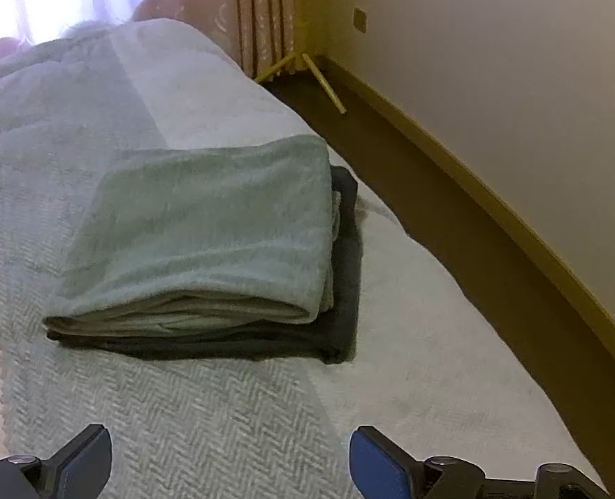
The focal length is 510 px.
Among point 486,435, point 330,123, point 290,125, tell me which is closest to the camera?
point 486,435

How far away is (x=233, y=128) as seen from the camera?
32.47 inches

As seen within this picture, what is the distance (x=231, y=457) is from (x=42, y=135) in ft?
2.319

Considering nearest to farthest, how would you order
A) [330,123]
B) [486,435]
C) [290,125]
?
[486,435], [290,125], [330,123]

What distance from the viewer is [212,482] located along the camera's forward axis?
15.94 inches

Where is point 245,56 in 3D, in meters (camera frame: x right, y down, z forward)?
(-0.230, -0.804, 2.045)

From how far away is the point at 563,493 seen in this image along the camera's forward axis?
3.07 inches

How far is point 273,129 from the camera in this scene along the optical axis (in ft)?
2.695

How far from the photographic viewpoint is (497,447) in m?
0.432

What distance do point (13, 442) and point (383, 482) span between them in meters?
0.459

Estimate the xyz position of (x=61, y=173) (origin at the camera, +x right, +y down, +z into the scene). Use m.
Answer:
(-0.379, -0.128, 0.745)

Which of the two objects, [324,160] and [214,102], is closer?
[324,160]

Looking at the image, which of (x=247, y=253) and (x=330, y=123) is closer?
(x=247, y=253)

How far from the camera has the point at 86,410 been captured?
1.476 ft

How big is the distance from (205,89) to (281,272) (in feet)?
1.835

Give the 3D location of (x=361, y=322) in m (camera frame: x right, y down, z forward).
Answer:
(0.057, 0.074, 0.534)

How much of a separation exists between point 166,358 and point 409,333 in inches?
9.80

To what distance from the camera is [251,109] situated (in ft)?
2.863

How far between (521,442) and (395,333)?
0.558 feet

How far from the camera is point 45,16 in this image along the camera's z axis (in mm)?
1539

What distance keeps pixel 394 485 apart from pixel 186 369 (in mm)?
423

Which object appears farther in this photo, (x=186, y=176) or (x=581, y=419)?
(x=581, y=419)

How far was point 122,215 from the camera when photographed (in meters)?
0.569
